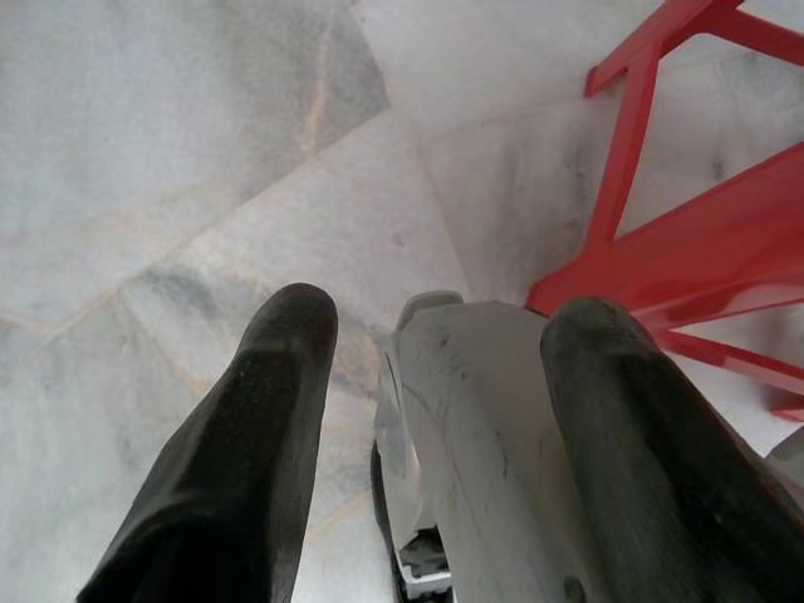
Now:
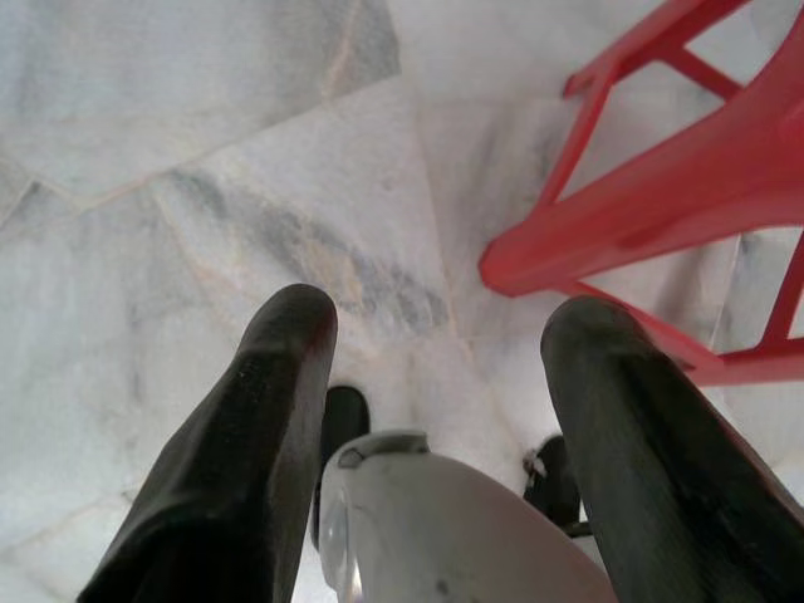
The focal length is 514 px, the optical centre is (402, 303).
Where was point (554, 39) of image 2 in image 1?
[563, 31]
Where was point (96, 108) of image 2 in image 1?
[48, 216]
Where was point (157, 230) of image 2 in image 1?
[140, 345]
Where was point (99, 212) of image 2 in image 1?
[71, 337]
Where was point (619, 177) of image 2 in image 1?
[717, 205]
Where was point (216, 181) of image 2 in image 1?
[199, 275]
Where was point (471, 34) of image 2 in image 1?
[465, 45]
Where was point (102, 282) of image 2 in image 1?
[86, 418]
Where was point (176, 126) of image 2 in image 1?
[142, 219]
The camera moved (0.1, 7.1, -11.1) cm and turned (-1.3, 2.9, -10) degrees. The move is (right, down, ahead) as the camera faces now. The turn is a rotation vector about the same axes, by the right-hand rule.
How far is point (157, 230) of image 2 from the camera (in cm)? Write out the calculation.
Match in image 1: (140, 345)
Lens distortion: small
Without the rotation = (140, 345) rotated by (1.3, -2.9, 10) degrees = (104, 285)
Disparity in y = 285 - 230 = 55 px
Pixels from centre = 285 - 303 = -18 px
Depth = (focal length * move down - pixels from centre * move ahead) / disparity = (514 * 7.1 - (-18) * (-11.1)) / 55 = (3649.4 - 199.8) / 55 = 3449.6 / 55 = 62.7 cm
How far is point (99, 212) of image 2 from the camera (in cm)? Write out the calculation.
Match in image 1: (71, 337)
Lens distortion: small
Without the rotation = (71, 337) rotated by (1.3, -2.9, 10) degrees = (33, 264)
Disparity in x = 33 - 99 = -66 px
Pixels from centre = 33 - 402 = -369 px
Depth = (focal length * move right - pixels from centre * move ahead) / disparity = (514 * 0.1 - (-369) * (-11.1)) / (-66) = (51.4 - 4095.9) / (-66) = -4044.5 / (-66) = 61.3 cm
